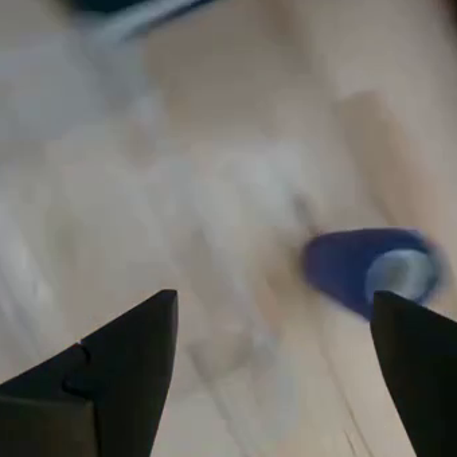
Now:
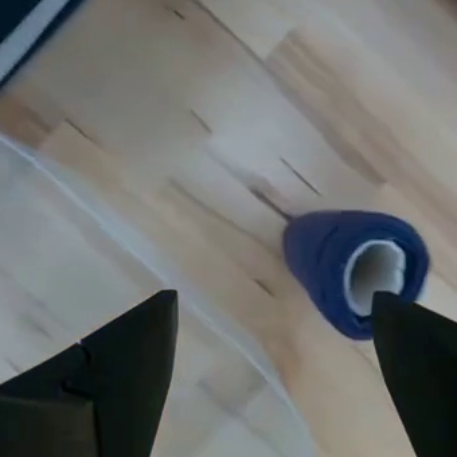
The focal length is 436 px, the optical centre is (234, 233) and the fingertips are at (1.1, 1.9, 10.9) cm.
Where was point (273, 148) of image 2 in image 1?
[322, 174]
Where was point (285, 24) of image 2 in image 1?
[370, 83]
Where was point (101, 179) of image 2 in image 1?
[176, 144]
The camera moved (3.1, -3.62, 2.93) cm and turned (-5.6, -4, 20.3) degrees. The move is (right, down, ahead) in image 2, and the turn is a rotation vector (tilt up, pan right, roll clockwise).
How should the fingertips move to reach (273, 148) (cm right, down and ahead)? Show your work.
Match in image 1: (322, 174)
Lens distortion: small
Corrected for the turn = (322, 174) rotated by (5.6, 4, -20.3) degrees = (321, 96)
Shift in y = 96 - 148 = -52 px
Pixels from centre = 96 - 233 = -137 px
Depth = (focal length * move down - pixels from centre * move ahead) / shift = (436 * (-3.62) - (-137) * 2.93) / (-52) = (-1578.32 - (-401.41)) / (-52) = -1176.91 / (-52) = 22.6 cm
Right of the camera = (x - centre x) * depth / focal length = (273 - 234) * 22.6 / 436 = 2.0 cm
Down from the camera = (y - centre y) * depth / focal length = (148 - 233) * 22.6 / 436 = -4.4 cm
From the fingertips = (right, down, depth) - fingertips = (2.0, -4.4, 22.6) - (1.1, 1.9, 10.9) = (0.9, -6.3, 11.7) cm
Between the fingers? no
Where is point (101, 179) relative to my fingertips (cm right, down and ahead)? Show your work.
Match in image 1: (176, 144)
Lens distortion: small
Corrected for the turn = (176, 144) rotated by (5.6, 4, -20.3) degrees = (170, 121)
Shift in x = 170 - 101 = 69 px
Pixels from centre = 170 - 234 = -64 px
Depth = (focal length * move right - pixels from centre * move ahead) / shift = (436 * 3.1 - (-64) * 2.93) / 69 = (1351.6 - (-187.52)) / 69 = 1539.12 / 69 = 22.3 cm
Right of the camera = (x - centre x) * depth / focal length = (101 - 234) * 22.3 / 436 = -6.8 cm
Down from the camera = (y - centre y) * depth / focal length = (179 - 233) * 22.3 / 436 = -2.8 cm
From the fingertips = (right, down, depth) - fingertips = (-6.8, -2.8, 22.3) - (1.1, 1.9, 10.9) = (-7.9, -4.7, 11.4) cm
Between the fingers? no
